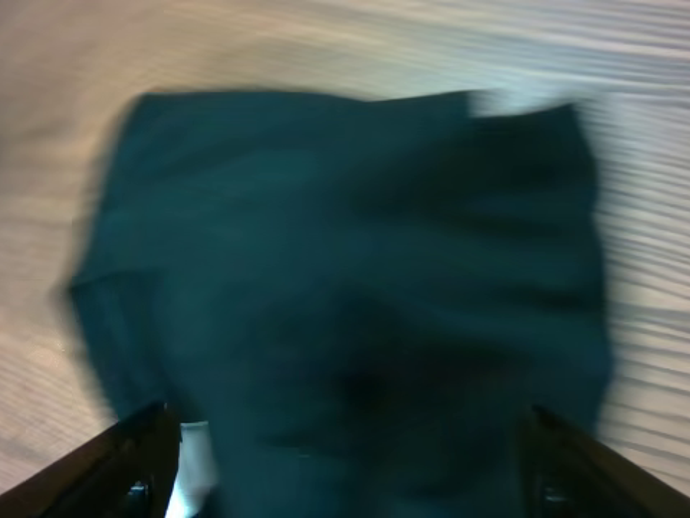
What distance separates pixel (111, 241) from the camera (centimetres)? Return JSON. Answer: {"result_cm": 26}
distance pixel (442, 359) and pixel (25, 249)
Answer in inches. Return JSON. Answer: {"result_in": 10}
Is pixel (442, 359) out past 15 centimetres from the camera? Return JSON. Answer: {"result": true}
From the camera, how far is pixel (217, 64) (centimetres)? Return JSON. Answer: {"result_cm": 24}
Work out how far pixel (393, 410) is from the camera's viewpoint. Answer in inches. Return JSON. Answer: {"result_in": 9}
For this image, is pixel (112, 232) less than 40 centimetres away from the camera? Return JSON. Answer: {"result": true}
